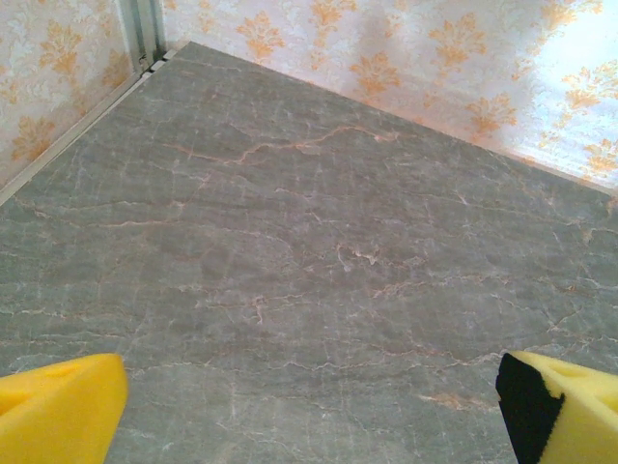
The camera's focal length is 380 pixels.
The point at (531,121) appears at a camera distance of 0.428 m.
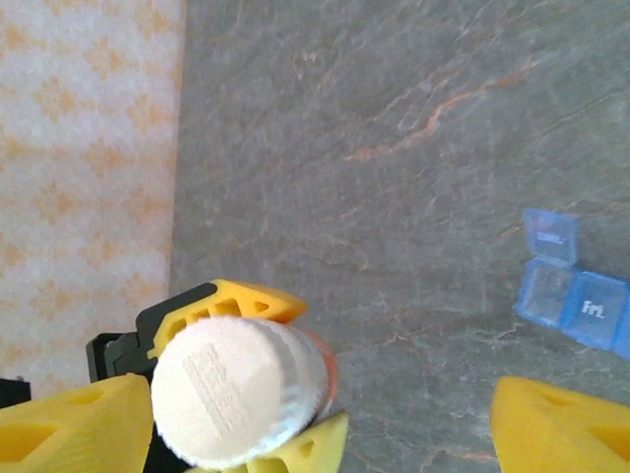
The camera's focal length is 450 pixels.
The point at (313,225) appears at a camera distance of 0.454 m.
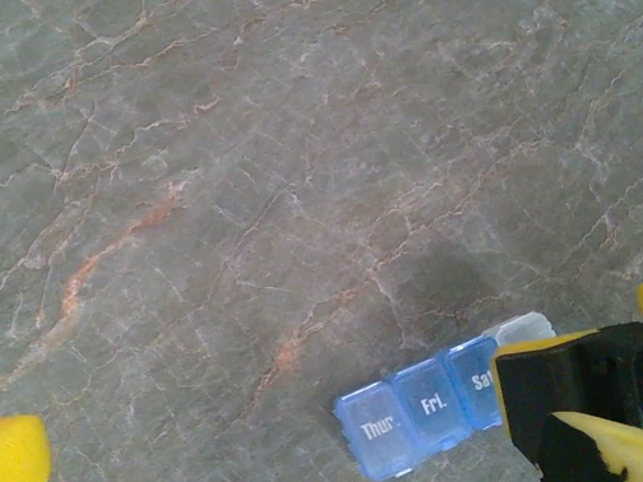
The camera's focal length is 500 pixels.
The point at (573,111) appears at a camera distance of 0.307 m.
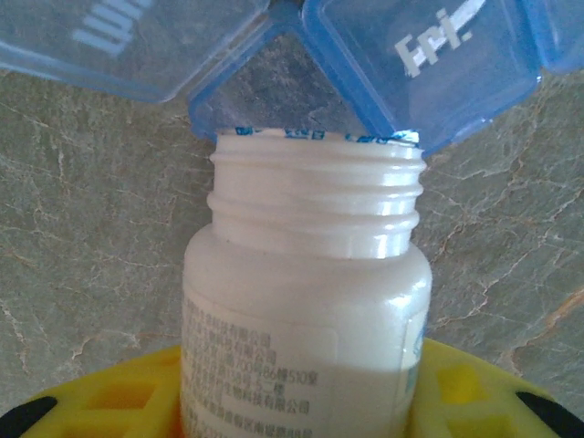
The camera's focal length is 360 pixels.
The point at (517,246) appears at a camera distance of 0.113 m.
